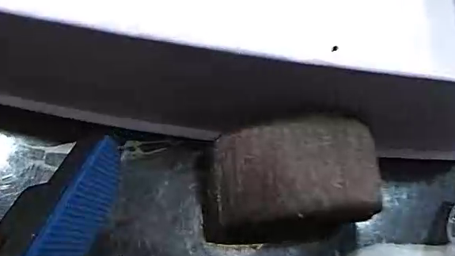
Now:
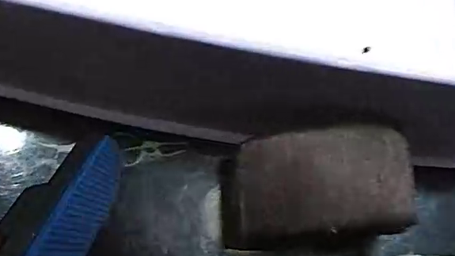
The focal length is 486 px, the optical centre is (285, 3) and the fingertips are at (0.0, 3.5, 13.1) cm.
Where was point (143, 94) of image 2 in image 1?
[123, 96]
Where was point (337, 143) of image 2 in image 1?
[305, 136]
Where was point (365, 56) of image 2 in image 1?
[335, 54]
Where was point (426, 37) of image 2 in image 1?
[394, 34]
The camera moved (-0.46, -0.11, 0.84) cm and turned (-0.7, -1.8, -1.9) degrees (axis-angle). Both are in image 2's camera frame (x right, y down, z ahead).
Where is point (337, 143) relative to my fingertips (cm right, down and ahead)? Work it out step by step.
In image 1: (305, 136)
Lens distortion: too large to triangulate
Depth ≈ 10.4 cm
Right of the camera = (x − centre x) × depth ÷ focal length = (337 − 285) × 10.4 ÷ 486 = 1.1 cm
Down from the camera = (y − centre y) × depth ÷ focal length = (143 − 3) × 10.4 ÷ 486 = 3.0 cm
From the fingertips = (right, down, depth) − fingertips = (1.1, 3.0, 10.4) − (0.0, 3.5, 13.1) = (1.1, -0.5, -2.7) cm
Between the fingers? maybe
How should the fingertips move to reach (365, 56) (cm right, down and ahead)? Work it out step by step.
In image 1: (335, 54)
Lens distortion: too large to triangulate
Depth ≈ 16.0 cm
Right of the camera = (x − centre x) × depth ÷ focal length = (365 − 285) × 16.0 ÷ 486 = 2.6 cm
Down from the camera = (y − centre y) × depth ÷ focal length = (56 − 3) × 16.0 ÷ 486 = 1.7 cm
From the fingertips = (right, down, depth) − fingertips = (2.6, 1.7, 16.0) − (0.0, 3.5, 13.1) = (2.6, -1.8, 2.9) cm
Between the fingers? no
